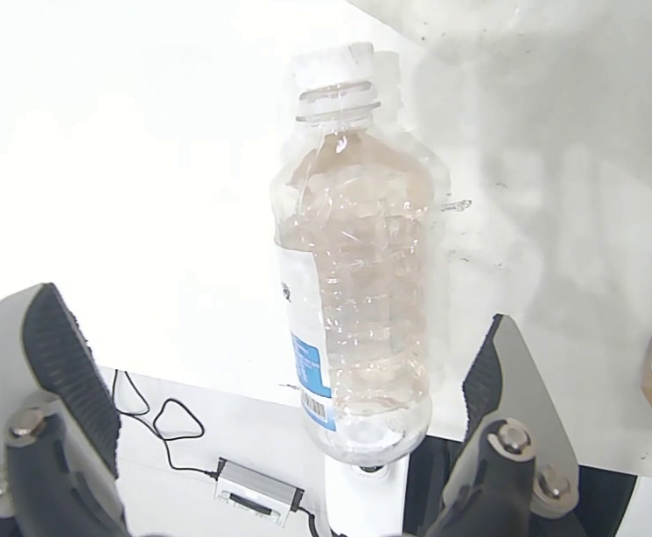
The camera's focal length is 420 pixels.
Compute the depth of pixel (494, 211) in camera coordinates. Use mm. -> Roughly 201mm
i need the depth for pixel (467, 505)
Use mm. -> Roughly 71mm
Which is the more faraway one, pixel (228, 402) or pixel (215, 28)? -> Pixel (228, 402)
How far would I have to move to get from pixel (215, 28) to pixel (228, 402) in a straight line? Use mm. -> Roughly 1138mm
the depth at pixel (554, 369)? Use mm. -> Roughly 230mm
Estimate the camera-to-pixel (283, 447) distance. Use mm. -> Roughly 1219mm
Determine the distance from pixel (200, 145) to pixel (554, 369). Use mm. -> Roughly 220mm
